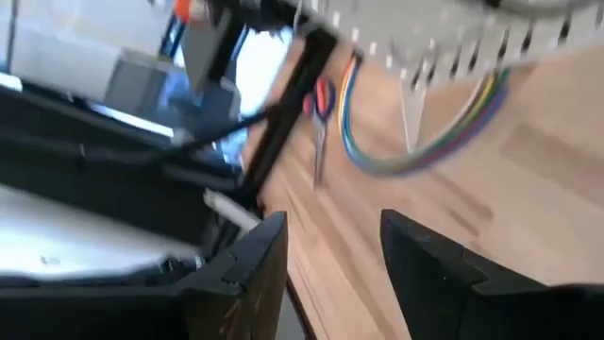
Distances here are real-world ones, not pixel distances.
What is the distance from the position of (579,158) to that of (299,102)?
0.423 metres

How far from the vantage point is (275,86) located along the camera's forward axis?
71.7 centimetres

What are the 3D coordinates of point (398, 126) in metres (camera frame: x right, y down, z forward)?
(0.115, -0.056, 0.382)

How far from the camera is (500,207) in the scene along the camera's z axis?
265 millimetres

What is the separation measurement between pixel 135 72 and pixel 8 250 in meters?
1.552

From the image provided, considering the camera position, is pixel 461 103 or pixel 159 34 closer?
pixel 461 103

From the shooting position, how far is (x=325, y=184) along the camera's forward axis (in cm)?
47.4

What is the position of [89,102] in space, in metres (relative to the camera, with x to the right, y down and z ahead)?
(-1.711, -0.536, 2.365)

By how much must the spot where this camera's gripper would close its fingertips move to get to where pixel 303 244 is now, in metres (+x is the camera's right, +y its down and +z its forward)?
(-0.017, 0.098, 0.374)

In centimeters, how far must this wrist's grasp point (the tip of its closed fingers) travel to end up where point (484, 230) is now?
22.3

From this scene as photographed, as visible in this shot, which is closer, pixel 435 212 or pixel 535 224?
pixel 535 224

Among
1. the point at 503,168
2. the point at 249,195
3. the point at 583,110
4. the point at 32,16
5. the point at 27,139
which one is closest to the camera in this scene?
the point at 583,110

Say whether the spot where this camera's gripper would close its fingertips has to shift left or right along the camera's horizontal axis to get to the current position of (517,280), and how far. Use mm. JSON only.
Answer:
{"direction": "right", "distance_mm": 31}

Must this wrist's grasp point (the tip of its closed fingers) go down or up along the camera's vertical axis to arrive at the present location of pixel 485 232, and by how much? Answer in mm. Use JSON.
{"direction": "down", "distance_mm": 37}

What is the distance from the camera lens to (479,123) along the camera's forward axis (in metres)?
0.297

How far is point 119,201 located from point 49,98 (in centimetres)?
91.1

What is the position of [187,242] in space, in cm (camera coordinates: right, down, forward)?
(-115.0, 68.4, 291.0)

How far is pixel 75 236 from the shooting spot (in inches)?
96.95

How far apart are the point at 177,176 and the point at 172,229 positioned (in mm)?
2515

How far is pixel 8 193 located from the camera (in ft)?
7.940

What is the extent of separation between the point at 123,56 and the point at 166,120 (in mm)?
524

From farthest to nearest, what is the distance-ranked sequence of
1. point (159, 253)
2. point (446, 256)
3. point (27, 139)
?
1. point (159, 253)
2. point (27, 139)
3. point (446, 256)

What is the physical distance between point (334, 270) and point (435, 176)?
0.185 metres

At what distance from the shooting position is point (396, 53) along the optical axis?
1.013ft

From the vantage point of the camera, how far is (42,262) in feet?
7.190

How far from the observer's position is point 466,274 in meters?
0.061

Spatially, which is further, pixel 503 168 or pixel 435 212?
pixel 435 212
